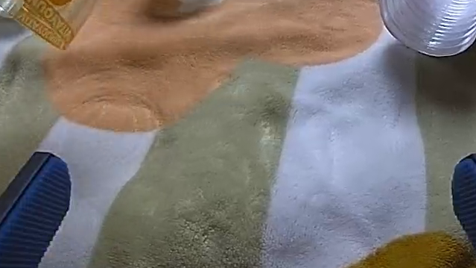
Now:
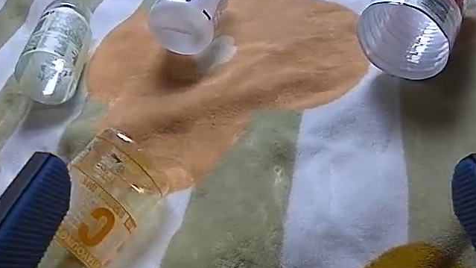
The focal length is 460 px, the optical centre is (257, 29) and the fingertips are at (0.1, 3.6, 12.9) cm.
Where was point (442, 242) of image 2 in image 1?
[464, 236]
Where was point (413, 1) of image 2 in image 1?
out of view
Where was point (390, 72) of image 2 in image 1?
[406, 43]
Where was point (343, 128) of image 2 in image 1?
[349, 92]
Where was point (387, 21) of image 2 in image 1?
out of view
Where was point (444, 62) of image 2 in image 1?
[472, 40]
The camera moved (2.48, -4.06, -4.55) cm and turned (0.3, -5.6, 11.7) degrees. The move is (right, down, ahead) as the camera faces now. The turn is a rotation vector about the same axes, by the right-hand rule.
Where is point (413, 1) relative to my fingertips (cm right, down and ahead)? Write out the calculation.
In image 1: out of view, so can't triangulate
Estimated depth ≈ 27.0 cm
Right of the camera ≈ 9.6 cm
Down from the camera ≈ -1.7 cm
Offset = (right, down, depth) - fingertips = (9.6, -1.7, 27.0) - (0.1, 3.6, 12.9) = (9.5, -5.3, 14.1) cm
Between the fingers? no
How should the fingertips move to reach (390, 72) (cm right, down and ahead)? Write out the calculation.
In image 1: (406, 43)
Lens distortion: small
Without the rotation = (406, 43) rotated by (-0.3, 5.6, -11.7) degrees = (457, 10)
Disparity in x = 457 - 390 = 67 px
Pixels from centre = 457 - 257 = 200 px
Depth = (focal length · move right - pixels from centre · move ahead) / disparity = (460 · 2.48 - 200 · (-4.55)) / 67 = (1140.8 - (-910)) / 67 = 2050.8 / 67 = 30.6 cm
Right of the camera ≈ 9.2 cm
Down from the camera ≈ 3.0 cm
Offset = (right, down, depth) - fingertips = (9.2, 3.0, 30.6) - (0.1, 3.6, 12.9) = (9.1, -0.6, 17.7) cm
Between the fingers? no
